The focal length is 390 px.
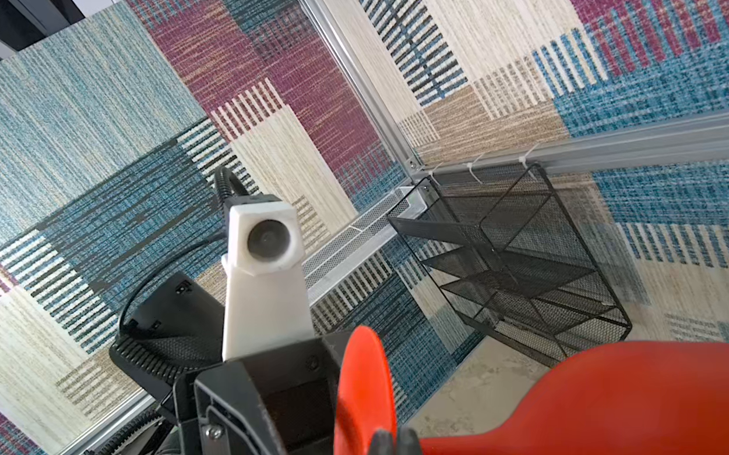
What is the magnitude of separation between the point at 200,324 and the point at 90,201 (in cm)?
57.7

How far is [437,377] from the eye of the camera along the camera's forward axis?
0.949 m

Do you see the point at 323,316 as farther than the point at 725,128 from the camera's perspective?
Yes

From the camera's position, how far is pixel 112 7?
0.715 m

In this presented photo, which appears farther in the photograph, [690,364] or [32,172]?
[32,172]

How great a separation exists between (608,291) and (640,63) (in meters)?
0.318

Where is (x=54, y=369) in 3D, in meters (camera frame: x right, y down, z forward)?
(-0.524, 0.228, 0.709)

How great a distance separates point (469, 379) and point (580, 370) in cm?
74.6

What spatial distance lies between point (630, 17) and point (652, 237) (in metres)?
0.270

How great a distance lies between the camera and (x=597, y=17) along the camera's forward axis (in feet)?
1.227

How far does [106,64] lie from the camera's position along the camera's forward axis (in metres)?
0.715

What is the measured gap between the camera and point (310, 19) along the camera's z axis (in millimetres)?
826

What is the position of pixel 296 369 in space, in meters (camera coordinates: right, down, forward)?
(-0.035, 0.071, 0.212)

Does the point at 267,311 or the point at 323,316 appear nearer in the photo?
the point at 267,311

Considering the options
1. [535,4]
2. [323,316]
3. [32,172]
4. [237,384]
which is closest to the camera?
[237,384]

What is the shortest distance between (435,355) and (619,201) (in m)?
0.577

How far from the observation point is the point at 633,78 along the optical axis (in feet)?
1.259

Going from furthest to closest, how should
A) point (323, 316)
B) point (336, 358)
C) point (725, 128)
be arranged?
point (323, 316), point (725, 128), point (336, 358)

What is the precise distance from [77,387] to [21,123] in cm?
42.4

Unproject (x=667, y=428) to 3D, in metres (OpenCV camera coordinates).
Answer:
(0.100, 0.062, 0.121)

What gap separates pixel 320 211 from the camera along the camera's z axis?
84.8cm

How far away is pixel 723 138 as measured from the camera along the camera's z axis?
0.305 m

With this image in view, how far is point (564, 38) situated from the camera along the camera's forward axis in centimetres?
41.7
